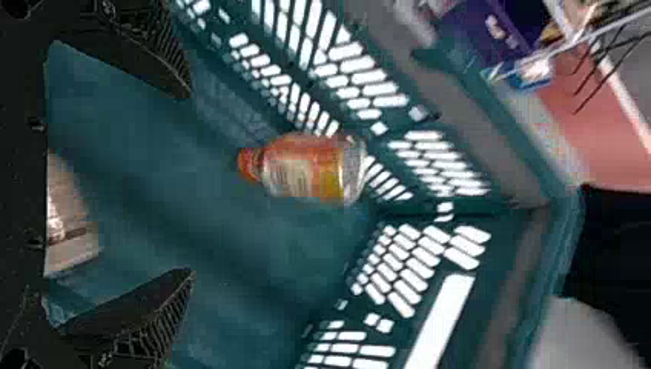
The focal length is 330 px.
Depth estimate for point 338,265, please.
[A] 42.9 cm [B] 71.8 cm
A
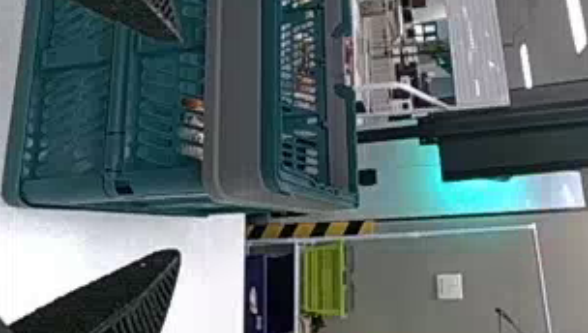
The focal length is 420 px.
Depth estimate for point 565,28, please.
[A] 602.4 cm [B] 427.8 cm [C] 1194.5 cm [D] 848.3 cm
B
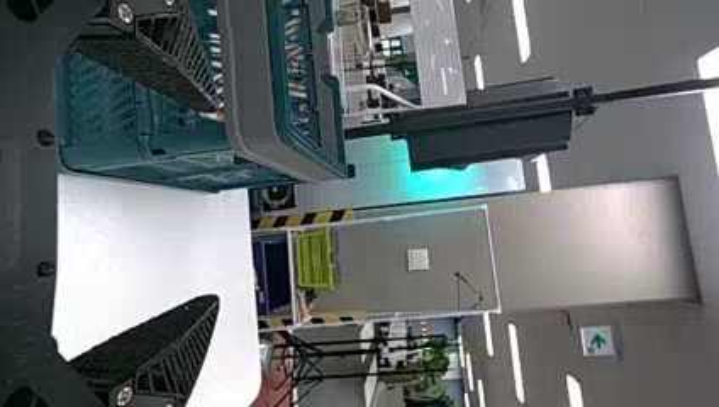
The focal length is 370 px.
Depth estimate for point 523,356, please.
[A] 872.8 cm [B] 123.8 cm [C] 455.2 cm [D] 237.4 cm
C
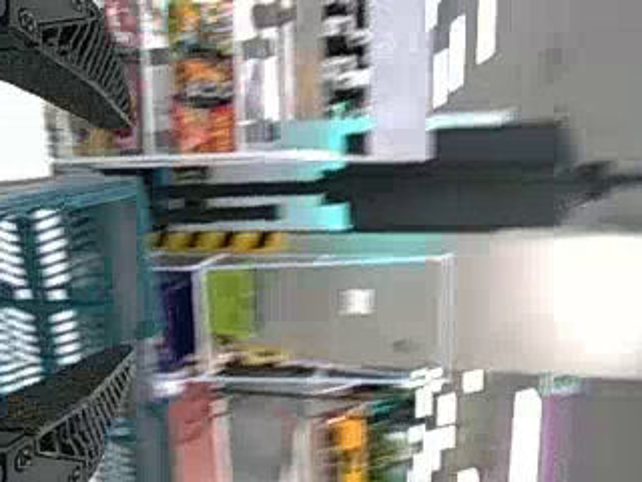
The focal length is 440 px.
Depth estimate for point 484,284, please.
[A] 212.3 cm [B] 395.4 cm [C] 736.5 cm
A
